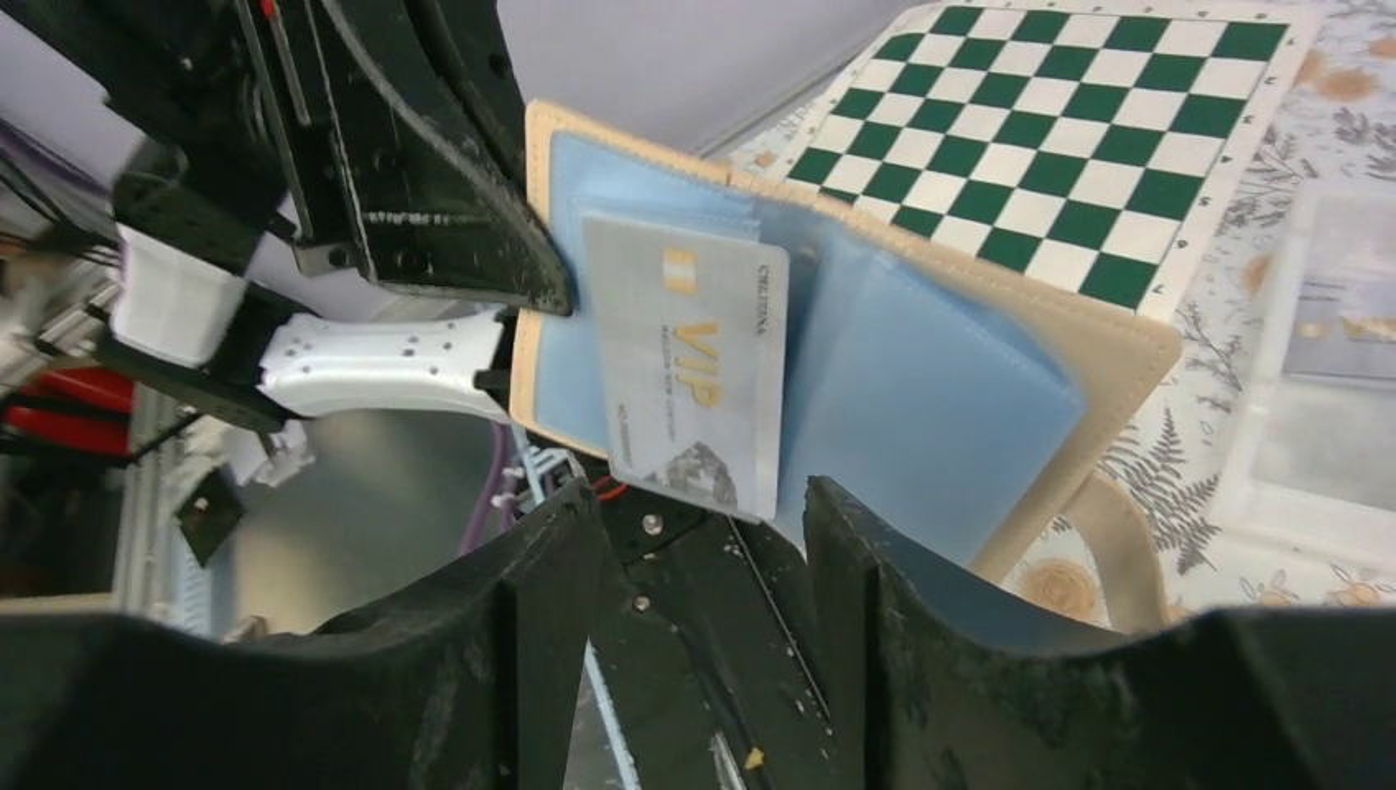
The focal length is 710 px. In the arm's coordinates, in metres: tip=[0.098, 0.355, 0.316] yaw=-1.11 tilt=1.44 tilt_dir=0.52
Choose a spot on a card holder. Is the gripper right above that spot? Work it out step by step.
Card holder: pixel (930, 387)
Going straight down, the gripper lands at: (923, 703)
Offset right in the picture: about 0.048 m
Offset up in the picture: about 0.021 m
Picture right, in the arm's axes = (cos(yaw), sin(yaw)) = (cos(-1.11), sin(-1.11)) = (0.445, -0.896)
Picture up, in the arm's axes = (-sin(yaw), cos(yaw)) = (0.896, 0.445)
Move = offset right * picture right + offset up * picture up = 0.048 * (0.445, -0.896) + 0.021 * (0.896, 0.445) = (0.040, -0.034) m
Goal = tip + move = (0.098, 0.355) + (0.040, -0.034) = (0.138, 0.321) m
Distance to move = sqrt(0.040^2 + (-0.034)^2) = 0.052 m
Lined up (within 0.02 m)? 0.052 >= 0.02, so no
